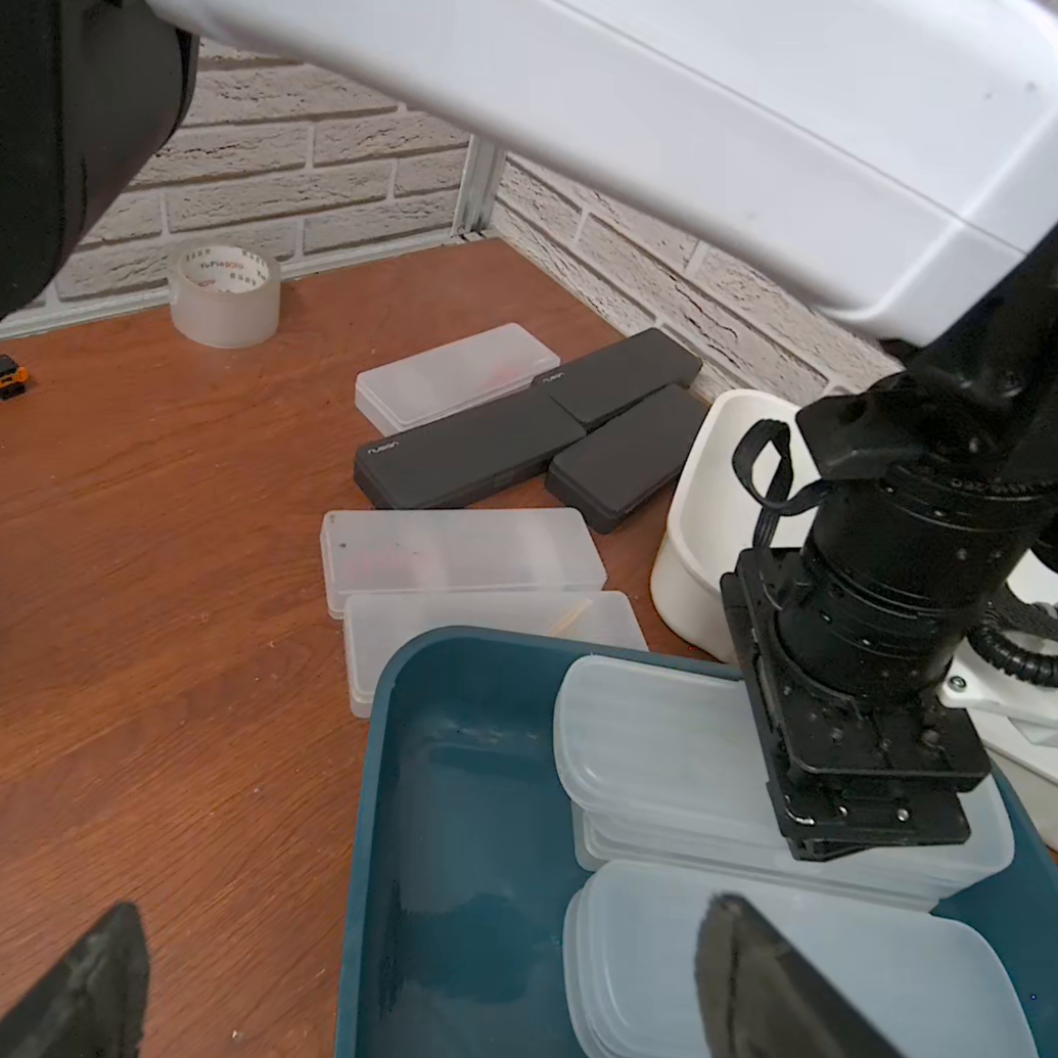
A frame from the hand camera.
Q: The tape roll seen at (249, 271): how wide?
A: 0.090 meters
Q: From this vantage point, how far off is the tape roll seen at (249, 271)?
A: 0.643 meters
